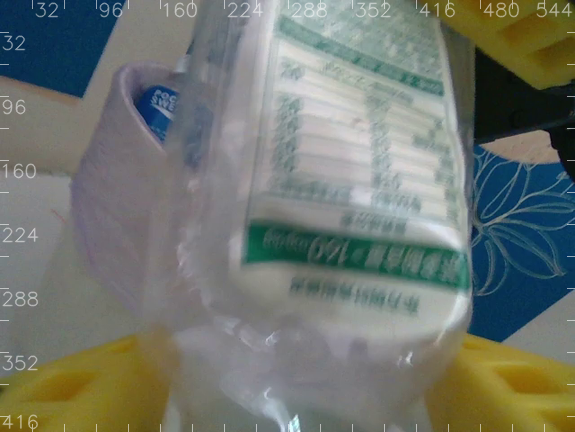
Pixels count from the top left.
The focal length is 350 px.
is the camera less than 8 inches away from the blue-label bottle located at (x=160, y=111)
no
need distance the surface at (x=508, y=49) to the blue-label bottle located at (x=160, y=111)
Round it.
Around 10 inches, point to point.
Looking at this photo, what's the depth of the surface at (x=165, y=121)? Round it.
Around 11 inches.
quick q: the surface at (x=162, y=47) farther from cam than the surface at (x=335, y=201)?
yes
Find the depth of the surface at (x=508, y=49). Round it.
About 3 inches from the camera.
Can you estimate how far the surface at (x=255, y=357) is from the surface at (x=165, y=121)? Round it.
It's about 10 inches.
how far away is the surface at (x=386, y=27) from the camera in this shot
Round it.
Somewhere near 3 inches.
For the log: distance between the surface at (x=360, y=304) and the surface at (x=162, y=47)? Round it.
Just about 24 inches.
